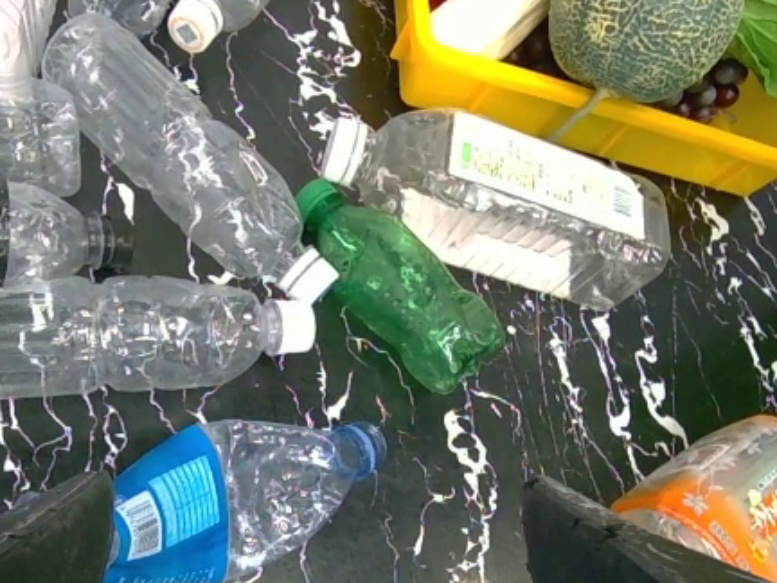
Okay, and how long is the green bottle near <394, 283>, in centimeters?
I'd say 16.0 centimeters.
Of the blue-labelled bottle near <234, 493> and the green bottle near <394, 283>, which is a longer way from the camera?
The green bottle is the farther one.
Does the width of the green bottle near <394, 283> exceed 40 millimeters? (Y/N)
Y
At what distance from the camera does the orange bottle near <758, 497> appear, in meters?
Estimated at 0.405 meters.
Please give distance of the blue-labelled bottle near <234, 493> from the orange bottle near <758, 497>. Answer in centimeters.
Approximately 30.3 centimeters.
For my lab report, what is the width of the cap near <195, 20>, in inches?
Approximately 1.5 inches.
